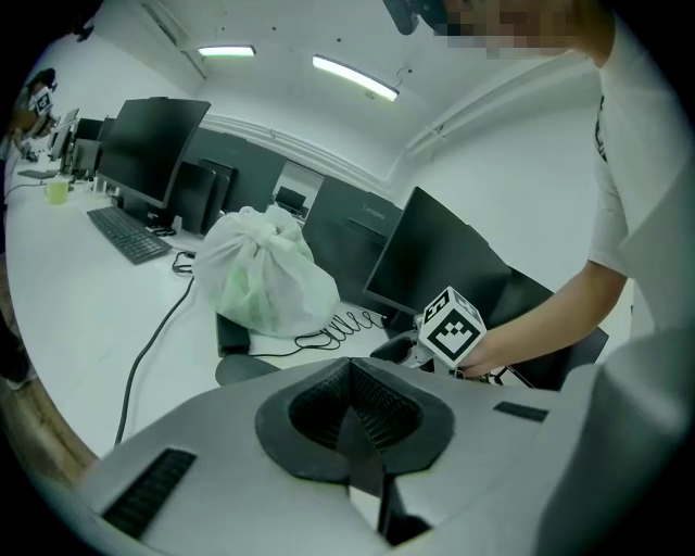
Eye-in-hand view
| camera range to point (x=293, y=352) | 0.294 metres |
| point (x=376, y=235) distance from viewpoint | 0.653 metres |
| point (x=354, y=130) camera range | 2.351 metres |
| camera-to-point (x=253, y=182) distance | 0.592 metres |
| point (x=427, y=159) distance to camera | 2.443 metres |
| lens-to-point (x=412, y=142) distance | 2.157 metres |
